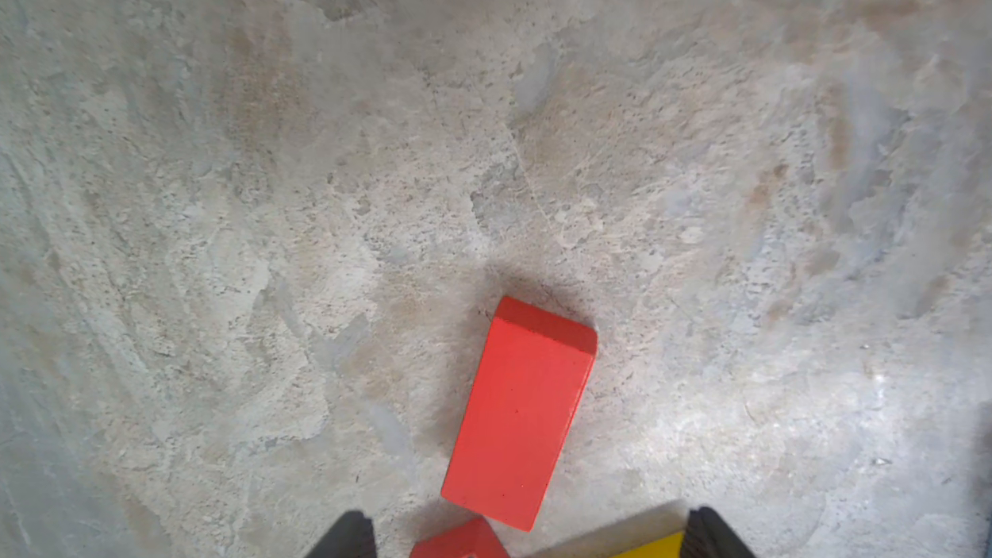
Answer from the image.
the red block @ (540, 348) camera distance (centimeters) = 14.1
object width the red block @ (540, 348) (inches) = 1.1
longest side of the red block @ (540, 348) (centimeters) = 6.0
